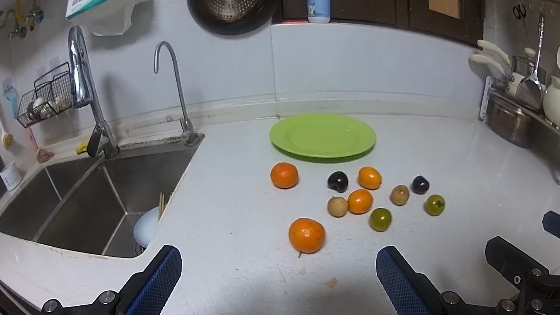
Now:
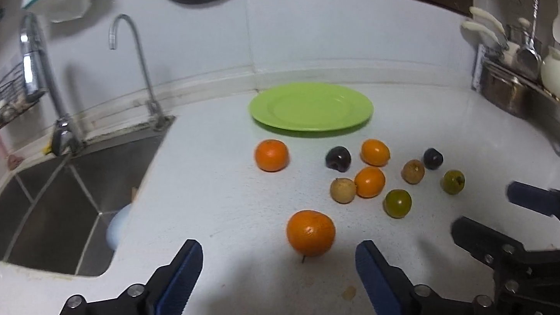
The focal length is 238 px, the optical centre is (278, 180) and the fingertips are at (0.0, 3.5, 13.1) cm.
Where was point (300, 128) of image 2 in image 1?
[310, 154]
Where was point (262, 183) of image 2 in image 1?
[274, 197]
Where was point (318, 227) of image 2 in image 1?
[311, 230]
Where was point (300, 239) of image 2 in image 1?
[297, 239]
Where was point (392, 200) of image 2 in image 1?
[376, 216]
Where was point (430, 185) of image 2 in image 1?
[414, 207]
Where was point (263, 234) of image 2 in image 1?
[271, 235]
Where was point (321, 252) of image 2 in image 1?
[313, 250]
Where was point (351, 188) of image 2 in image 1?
[344, 205]
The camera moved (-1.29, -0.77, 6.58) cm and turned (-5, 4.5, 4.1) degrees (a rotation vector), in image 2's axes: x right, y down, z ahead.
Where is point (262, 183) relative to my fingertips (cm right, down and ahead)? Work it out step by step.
In image 1: (274, 197)
Lens distortion: small
Corrected for the turn = (274, 197) rotated by (5, -4.5, -4.1) degrees = (256, 177)
Parallax in x = 256 − 262 = -6 px, too small to triangulate
Estimated depth ≈ 27.1 cm
Right of the camera = (x − centre x) × depth / focal length = (262 − 278) × 27.1 / 238 = -1.8 cm
Down from the camera = (y − centre y) × depth / focal length = (183 − 180) × 27.1 / 238 = 0.3 cm
From the fingertips = (right, down, depth) − fingertips = (-1.8, 0.3, 27.1) − (0.0, 3.5, 13.1) = (-1.8, -3.2, 14.0) cm
Between the fingers? no
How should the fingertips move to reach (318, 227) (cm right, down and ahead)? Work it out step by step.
In image 1: (311, 230)
Lens distortion: small
Corrected for the turn = (311, 230) rotated by (5, -4.5, -4.1) degrees = (294, 207)
Parallax in x = 294 − 318 = -24 px
Pixels from centre = 294 − 278 = 16 px
Depth = (focal length × move right − pixels from centre × move ahead) / parallax = (238 × (-1.29) − 16 × 6.58) / (-24) = (-307.02 − 105.28) / (-24) = -412.3 / (-24) = 17.2 cm
Right of the camera ≈ 3.0 cm
Down from the camera ≈ 3.5 cm
From the fingertips = (right, down, depth) − fingertips = (3.0, 3.5, 17.2) − (0.0, 3.5, 13.1) = (3.0, 0.0, 4.1) cm
Between the fingers? no
